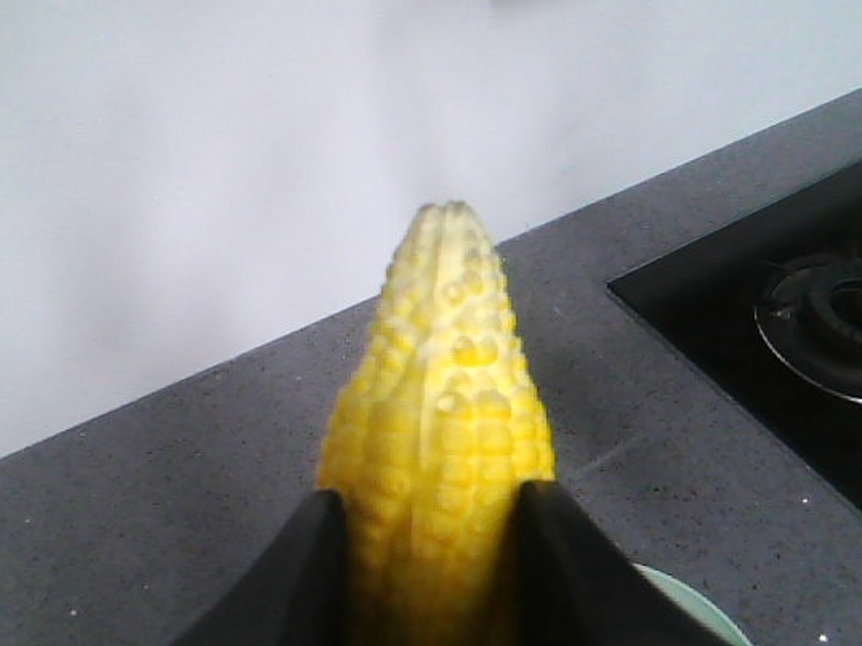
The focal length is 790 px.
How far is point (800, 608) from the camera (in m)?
0.532
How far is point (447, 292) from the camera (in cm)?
11.5
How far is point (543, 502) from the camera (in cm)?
10.1
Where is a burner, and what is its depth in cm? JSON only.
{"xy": [857, 326], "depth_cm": 66.3}
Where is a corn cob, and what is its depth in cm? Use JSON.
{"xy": [438, 430], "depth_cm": 10.6}
